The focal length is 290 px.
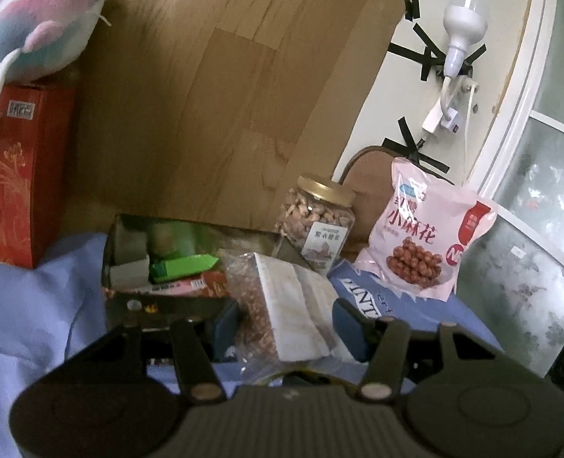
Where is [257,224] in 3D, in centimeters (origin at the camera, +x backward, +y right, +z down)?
(-47.4, -4.1, -0.8)

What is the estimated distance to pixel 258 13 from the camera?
28.9 centimetres

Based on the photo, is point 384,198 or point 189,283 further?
point 384,198

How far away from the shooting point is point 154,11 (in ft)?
0.812

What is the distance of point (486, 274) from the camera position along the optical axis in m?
0.574

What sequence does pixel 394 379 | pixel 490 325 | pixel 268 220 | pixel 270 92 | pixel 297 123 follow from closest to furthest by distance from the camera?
1. pixel 394 379
2. pixel 270 92
3. pixel 297 123
4. pixel 268 220
5. pixel 490 325

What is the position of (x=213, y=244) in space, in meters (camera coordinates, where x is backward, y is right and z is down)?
(-0.314, -0.076, 0.017)

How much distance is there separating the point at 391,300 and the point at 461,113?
0.360 meters

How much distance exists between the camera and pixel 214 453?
3.7cm

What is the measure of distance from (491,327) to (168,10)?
2.826ft

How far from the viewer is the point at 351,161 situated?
463 millimetres

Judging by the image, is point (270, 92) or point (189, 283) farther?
point (270, 92)

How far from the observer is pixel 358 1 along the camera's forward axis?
1.026ft

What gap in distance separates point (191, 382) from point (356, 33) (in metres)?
0.456

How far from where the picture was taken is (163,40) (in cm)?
27.3

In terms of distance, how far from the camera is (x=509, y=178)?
545 millimetres

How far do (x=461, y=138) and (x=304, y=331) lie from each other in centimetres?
62.6

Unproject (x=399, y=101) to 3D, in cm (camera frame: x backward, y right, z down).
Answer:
(-44.3, 20.6, -22.8)

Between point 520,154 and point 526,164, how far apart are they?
0.032m

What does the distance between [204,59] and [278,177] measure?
0.211m

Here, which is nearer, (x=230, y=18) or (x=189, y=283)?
(x=189, y=283)

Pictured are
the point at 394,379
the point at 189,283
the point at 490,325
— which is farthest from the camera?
the point at 490,325

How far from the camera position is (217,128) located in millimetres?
364
